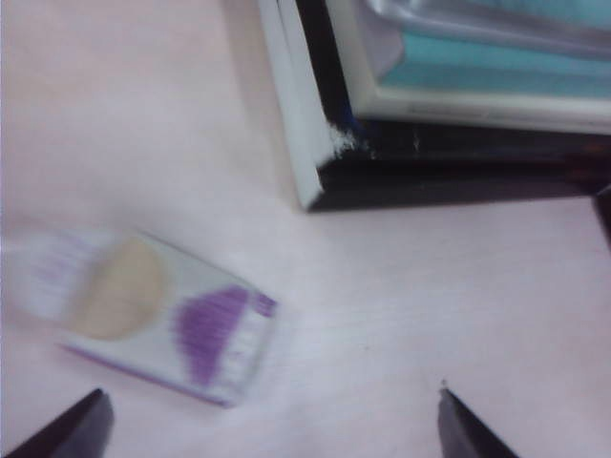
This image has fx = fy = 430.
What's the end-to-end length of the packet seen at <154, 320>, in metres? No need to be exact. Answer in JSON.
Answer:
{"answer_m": 0.11}
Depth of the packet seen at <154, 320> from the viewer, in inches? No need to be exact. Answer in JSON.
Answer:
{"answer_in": 7}
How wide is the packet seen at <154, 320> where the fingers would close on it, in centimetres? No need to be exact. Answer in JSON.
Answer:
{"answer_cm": 6}
